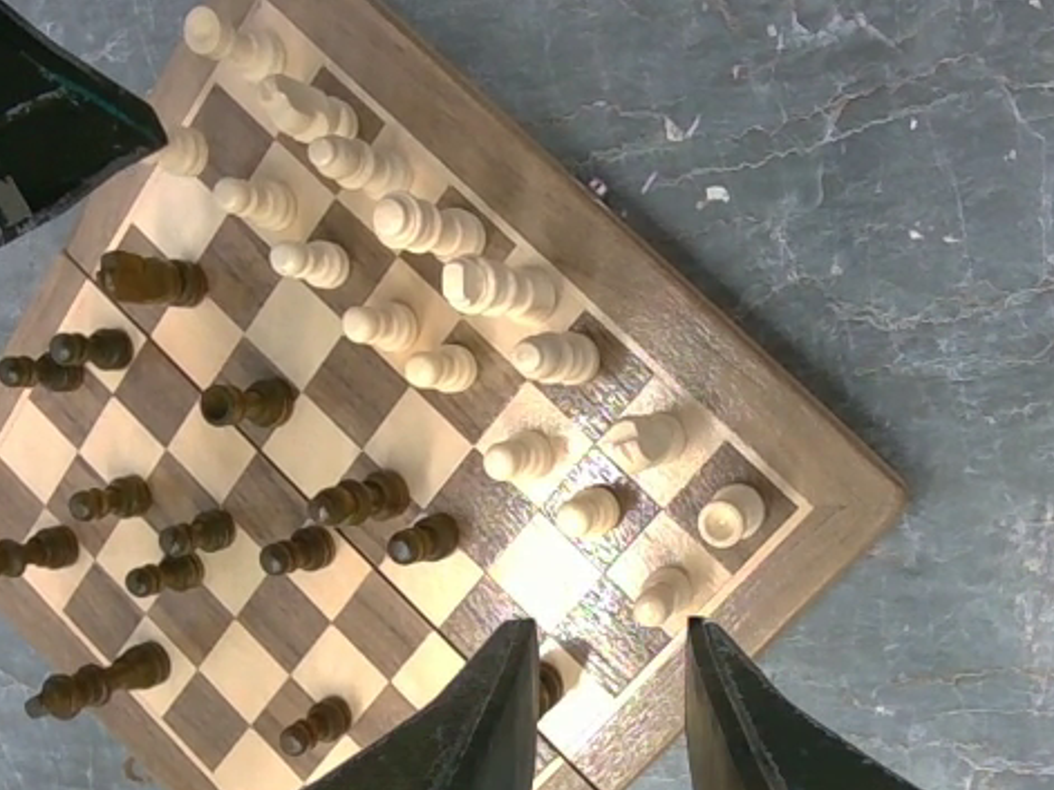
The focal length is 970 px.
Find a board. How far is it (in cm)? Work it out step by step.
Position in the image: (359, 629)
Endpoints: (79, 222), (658, 750)
Size in the image = √((658 − 79)² + (750 − 222)²) = 784 px
Actual size ≈ 28.6 cm
Depth = focal length × actual size ÷ size in the image = 970 × 28.6 ÷ 784 = 35.4 cm
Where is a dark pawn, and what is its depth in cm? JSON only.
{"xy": [50, 551], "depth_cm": 37.1}
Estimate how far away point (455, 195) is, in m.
0.313
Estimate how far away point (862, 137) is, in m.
0.298
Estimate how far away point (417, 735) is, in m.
0.099
